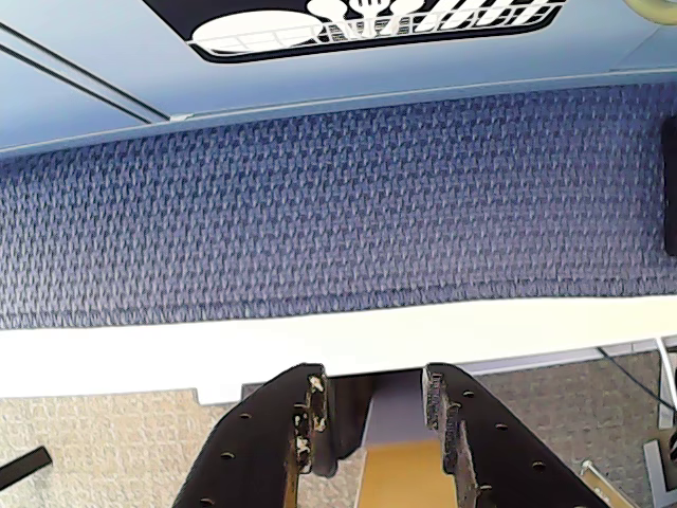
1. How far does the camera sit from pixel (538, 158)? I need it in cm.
27.2 cm
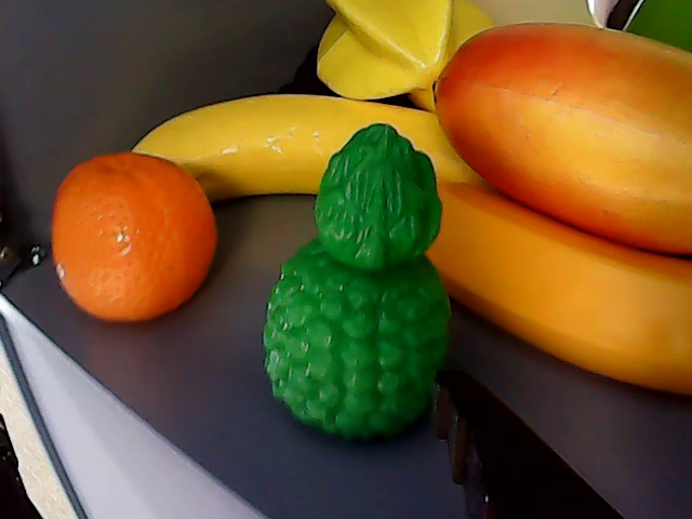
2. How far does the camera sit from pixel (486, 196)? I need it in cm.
20.2 cm
